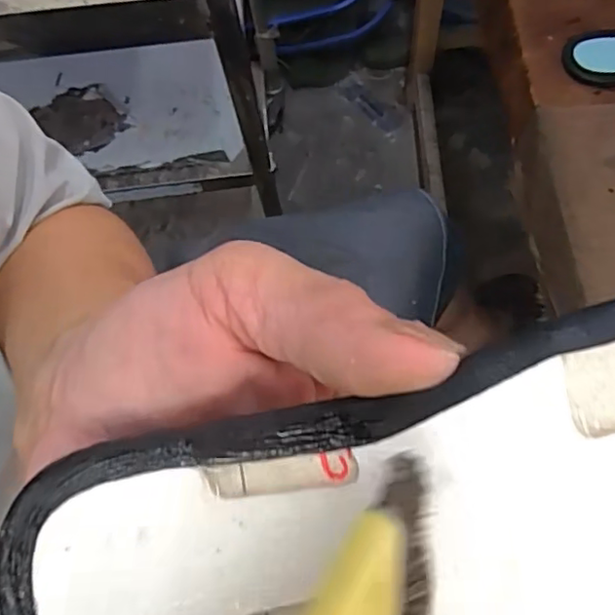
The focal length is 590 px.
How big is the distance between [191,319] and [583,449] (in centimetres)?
8.4

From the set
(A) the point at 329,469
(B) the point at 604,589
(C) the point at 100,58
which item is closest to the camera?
(B) the point at 604,589

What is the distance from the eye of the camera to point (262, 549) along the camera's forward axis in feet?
0.430

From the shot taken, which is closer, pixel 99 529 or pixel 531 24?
pixel 99 529

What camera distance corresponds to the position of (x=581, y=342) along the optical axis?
0.105 meters

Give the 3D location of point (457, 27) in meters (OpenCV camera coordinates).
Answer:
(0.299, -0.556, 1.077)

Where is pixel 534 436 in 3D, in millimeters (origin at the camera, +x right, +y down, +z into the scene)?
(41, 22, 109)

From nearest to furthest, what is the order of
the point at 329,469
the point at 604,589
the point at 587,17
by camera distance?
1. the point at 604,589
2. the point at 329,469
3. the point at 587,17

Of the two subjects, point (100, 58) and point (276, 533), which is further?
point (100, 58)

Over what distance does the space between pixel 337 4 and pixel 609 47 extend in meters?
0.734

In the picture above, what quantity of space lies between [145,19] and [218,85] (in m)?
0.310

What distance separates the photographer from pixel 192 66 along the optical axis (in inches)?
30.30

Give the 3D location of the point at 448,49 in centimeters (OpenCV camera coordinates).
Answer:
(29.1, -53.1, 112.2)

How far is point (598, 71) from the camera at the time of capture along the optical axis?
0.431m

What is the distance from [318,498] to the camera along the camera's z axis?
127 millimetres

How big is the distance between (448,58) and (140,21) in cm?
83.7

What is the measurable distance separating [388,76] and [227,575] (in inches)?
52.37

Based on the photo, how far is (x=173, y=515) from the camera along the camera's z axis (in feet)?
0.448

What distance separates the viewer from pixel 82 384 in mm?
157

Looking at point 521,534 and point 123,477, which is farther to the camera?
point 123,477

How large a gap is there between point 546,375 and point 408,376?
0.025m

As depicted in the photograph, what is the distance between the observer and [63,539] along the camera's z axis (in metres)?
0.146

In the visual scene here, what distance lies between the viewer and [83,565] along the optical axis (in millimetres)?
144
